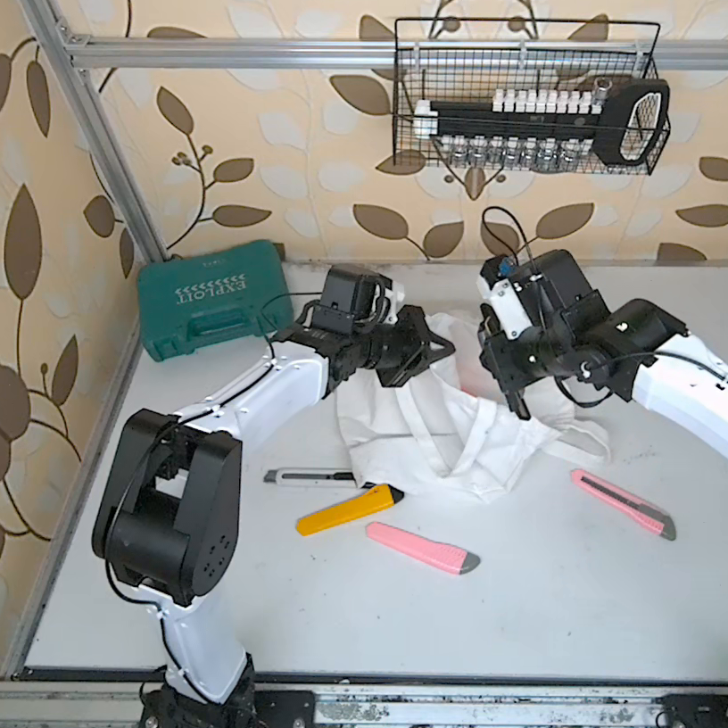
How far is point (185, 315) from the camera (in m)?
1.091
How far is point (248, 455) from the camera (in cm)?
55.6
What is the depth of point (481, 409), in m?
0.848
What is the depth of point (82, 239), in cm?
102.8
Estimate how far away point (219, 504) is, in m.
0.487
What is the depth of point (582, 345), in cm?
59.3
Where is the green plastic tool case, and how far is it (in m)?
(227, 293), 1.119 m
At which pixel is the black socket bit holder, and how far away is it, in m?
(513, 129), 0.873 m
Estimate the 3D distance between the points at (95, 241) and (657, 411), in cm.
92.6
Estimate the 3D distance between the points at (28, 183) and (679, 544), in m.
1.009
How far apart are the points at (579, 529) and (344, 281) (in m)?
0.480
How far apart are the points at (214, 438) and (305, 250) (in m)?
0.769
